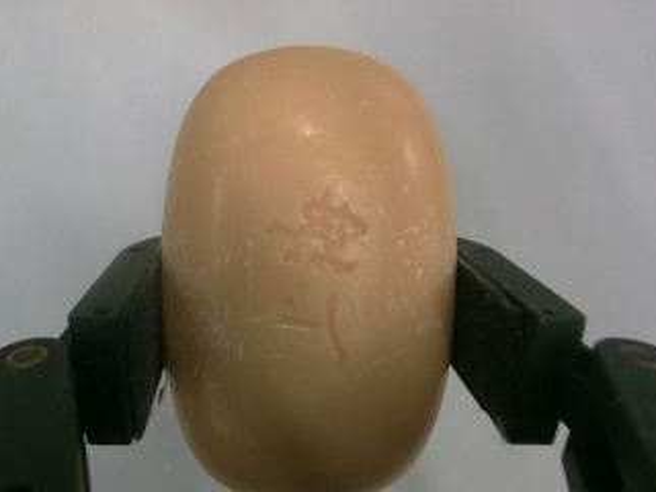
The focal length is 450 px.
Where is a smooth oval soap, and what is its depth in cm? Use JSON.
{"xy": [308, 247], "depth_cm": 7.5}
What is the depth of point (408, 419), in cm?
8.1
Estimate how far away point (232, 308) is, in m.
0.077
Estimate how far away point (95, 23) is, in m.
0.144
